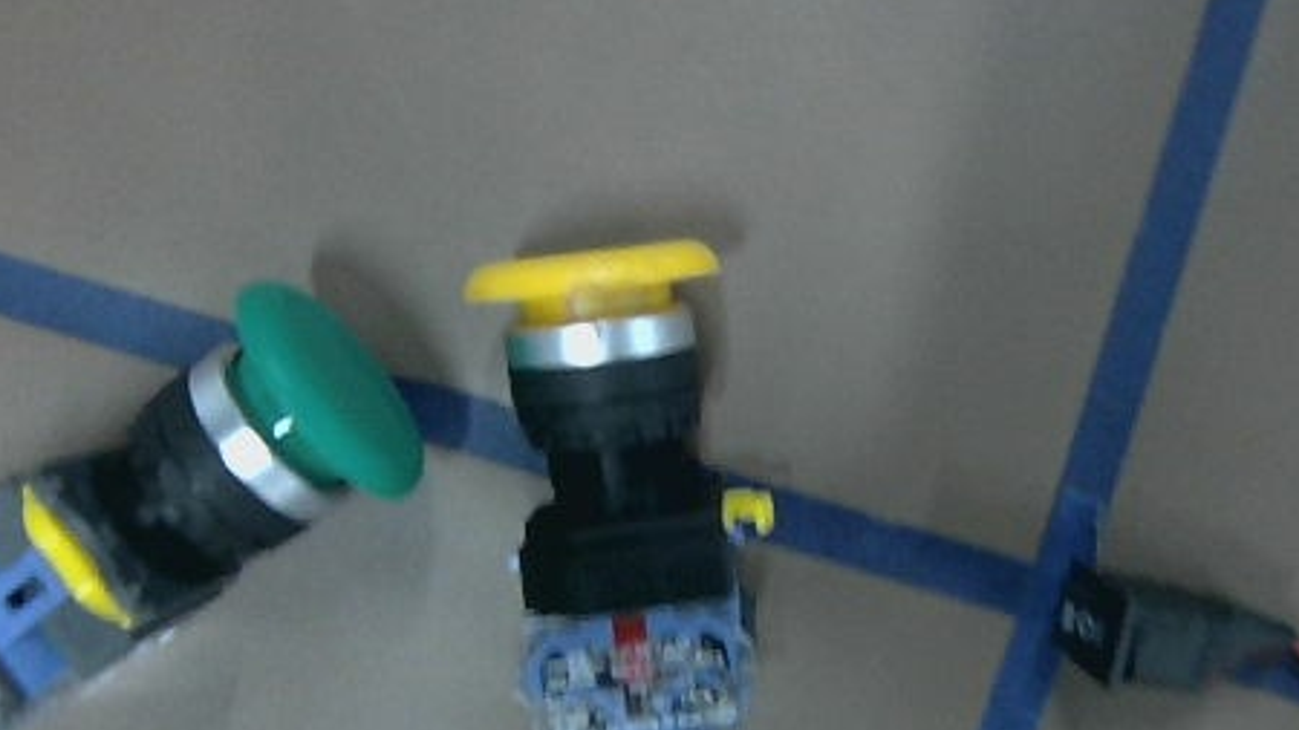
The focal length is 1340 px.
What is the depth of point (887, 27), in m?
0.227
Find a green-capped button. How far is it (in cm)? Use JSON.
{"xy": [310, 385], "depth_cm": 19.6}
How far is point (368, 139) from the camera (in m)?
0.223
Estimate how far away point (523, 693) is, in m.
0.228
